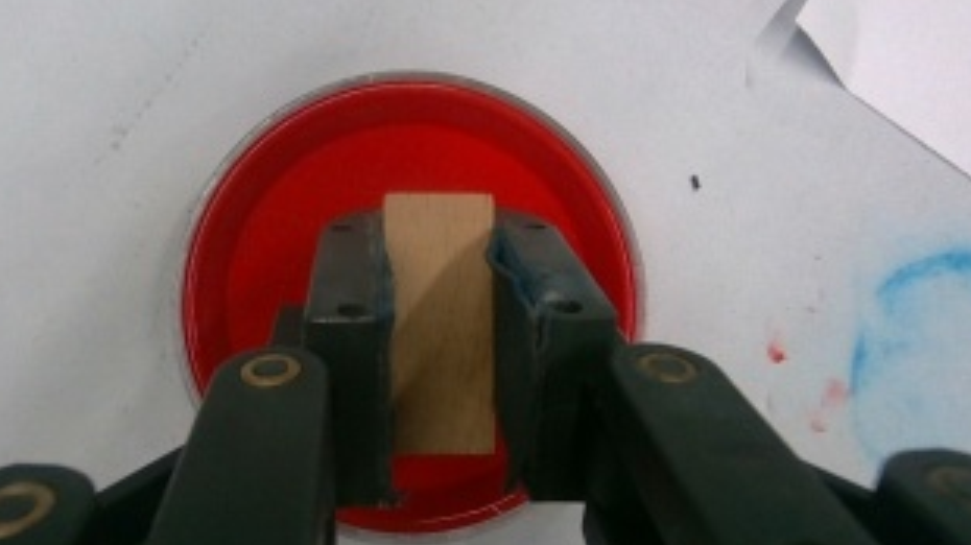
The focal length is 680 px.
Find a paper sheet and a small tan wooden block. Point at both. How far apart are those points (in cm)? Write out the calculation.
Paper sheet: pixel (931, 20), depth ≈ 12.9 cm
Small tan wooden block: pixel (436, 223), depth ≈ 9.8 cm
Gap in the image plane ≈ 10.5 cm
Depth gap = 12.9 − 9.8 = 3.1 cm
Straight-line distance = √(gap in the image plane² + depth gap²) = √(10.5² + 3.1²) = 10.9 cm
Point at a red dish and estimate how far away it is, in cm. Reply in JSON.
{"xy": [427, 133], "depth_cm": 11.7}
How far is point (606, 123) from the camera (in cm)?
12.9
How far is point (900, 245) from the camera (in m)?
0.13
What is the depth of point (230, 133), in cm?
12.9
